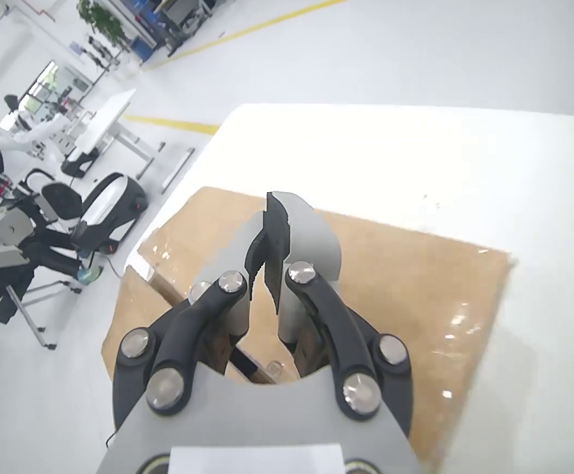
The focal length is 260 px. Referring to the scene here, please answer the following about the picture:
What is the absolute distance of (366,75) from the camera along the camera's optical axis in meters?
1.384

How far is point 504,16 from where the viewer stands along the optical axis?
3.506 ft

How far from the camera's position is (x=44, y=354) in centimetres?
189.0

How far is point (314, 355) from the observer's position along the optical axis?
0.083 m

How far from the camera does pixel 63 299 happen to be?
2.132m

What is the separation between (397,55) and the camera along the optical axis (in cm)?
132.1

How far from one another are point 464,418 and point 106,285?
222.8 cm

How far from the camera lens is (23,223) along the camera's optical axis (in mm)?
299

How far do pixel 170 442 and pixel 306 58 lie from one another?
2.172m

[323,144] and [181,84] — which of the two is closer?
[323,144]

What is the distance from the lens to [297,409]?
0.190 ft

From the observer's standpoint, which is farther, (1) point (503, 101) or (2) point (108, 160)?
(2) point (108, 160)

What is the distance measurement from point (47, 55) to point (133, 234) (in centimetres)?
549.5

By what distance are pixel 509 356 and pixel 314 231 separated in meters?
0.254

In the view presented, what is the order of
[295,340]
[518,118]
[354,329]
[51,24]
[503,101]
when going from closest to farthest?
[354,329] → [295,340] → [518,118] → [503,101] → [51,24]

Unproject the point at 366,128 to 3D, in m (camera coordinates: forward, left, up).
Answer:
(0.431, -0.135, 0.185)

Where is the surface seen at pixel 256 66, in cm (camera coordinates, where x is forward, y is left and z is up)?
(208.8, 27.2, 148.6)

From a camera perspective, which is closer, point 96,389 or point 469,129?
point 469,129

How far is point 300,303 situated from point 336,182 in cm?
36.1

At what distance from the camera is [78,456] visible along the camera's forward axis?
129.8cm

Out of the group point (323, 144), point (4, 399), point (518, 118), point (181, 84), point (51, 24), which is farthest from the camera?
point (51, 24)

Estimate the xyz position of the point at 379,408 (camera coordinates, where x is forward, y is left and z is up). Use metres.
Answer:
(0.059, -0.020, -0.037)

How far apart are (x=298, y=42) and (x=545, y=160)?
223.0 centimetres
